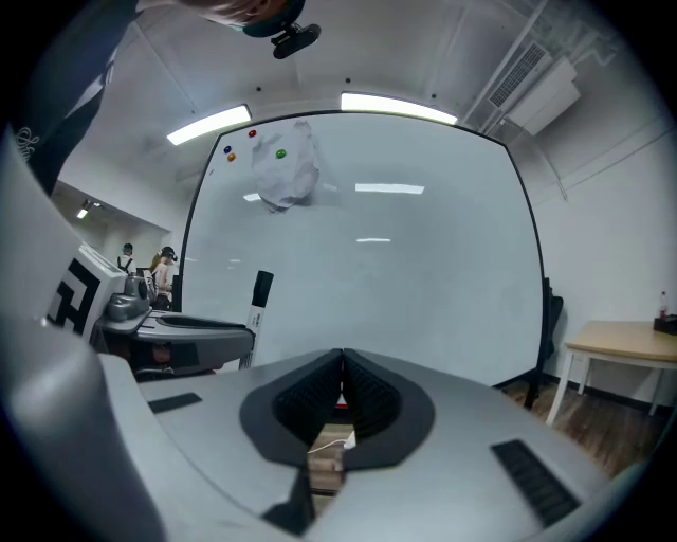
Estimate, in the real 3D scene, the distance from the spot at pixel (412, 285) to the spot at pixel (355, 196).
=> 10.0 in
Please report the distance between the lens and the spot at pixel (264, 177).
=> 15.5 in
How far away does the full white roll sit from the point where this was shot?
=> This image doesn't seem to have a full white roll in it.
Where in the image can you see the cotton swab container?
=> I can't spot any cotton swab container.
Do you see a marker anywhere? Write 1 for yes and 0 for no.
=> 1
